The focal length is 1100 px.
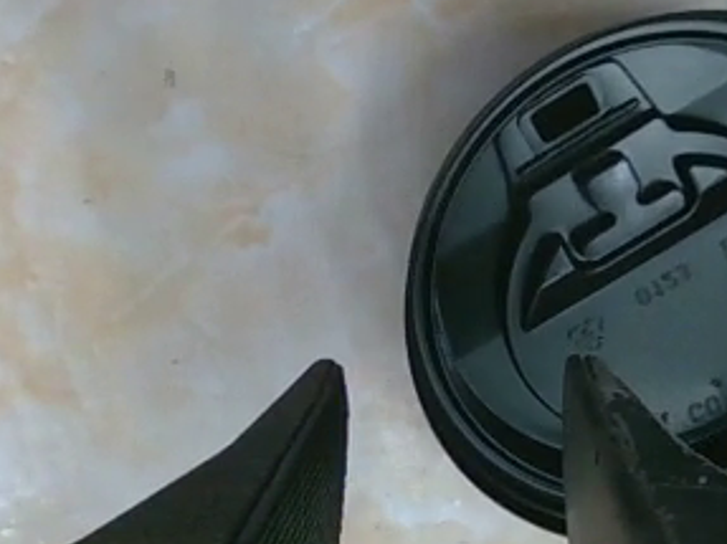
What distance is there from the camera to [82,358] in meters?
0.196

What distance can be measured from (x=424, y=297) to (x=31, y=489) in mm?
81

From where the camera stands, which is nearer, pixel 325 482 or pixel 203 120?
pixel 325 482

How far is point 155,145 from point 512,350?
0.069 metres

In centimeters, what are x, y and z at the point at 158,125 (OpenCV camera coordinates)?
(-3.4, -2.5, 18.6)

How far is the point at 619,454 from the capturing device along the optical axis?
10.6cm

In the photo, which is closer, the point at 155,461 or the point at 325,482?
the point at 325,482

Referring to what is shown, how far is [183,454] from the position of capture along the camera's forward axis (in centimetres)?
20.1

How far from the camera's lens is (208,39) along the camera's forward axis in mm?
183

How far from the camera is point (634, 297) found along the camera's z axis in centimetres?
18.5

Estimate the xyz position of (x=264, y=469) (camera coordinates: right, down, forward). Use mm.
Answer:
(-9, 18, 103)

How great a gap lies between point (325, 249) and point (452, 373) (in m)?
0.032

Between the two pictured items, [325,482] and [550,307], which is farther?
[550,307]

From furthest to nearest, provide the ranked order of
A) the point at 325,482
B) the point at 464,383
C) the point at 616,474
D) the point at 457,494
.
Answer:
the point at 457,494
the point at 464,383
the point at 325,482
the point at 616,474

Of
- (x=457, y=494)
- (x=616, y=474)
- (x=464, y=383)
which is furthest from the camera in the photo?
(x=457, y=494)

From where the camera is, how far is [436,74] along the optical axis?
18.5cm

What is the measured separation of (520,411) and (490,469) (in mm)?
12

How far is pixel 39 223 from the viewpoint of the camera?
0.622 ft

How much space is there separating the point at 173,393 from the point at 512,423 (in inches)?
2.37

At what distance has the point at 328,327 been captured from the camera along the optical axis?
0.642 ft

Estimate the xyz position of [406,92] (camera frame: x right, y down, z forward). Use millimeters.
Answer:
(8, -31, 186)

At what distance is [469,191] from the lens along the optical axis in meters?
0.178

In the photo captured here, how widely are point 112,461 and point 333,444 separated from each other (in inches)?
3.32
